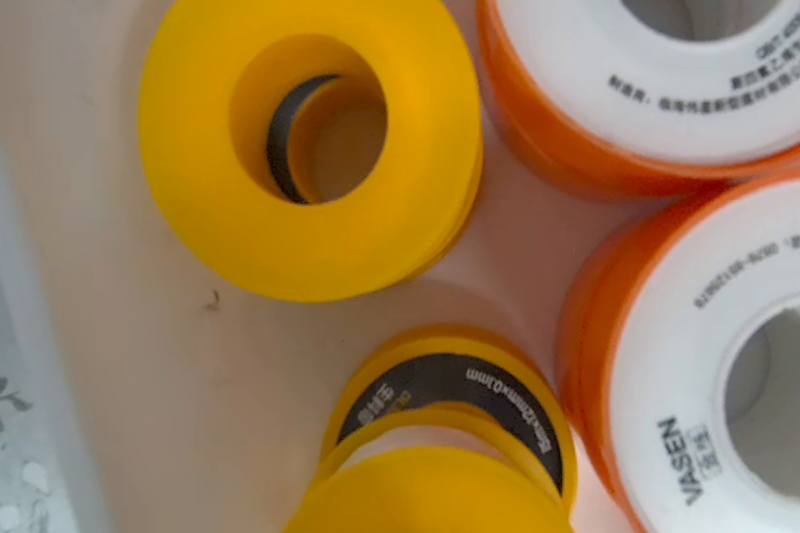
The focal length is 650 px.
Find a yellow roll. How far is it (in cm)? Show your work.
Position in the image: (311, 8)
Opposite edges: (141, 139), (477, 96)
Size in the image = sqrt((477 - 141)^2 + (139 - 96)^2) = 339 px
Actual size: about 5.6 cm
Distance from the camera = focal length * actual size / size in the image = 650 * 5.6 / 339 = 10.7 cm
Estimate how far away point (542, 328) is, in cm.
14.7
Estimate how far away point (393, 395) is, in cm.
13.1
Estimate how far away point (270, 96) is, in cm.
12.1
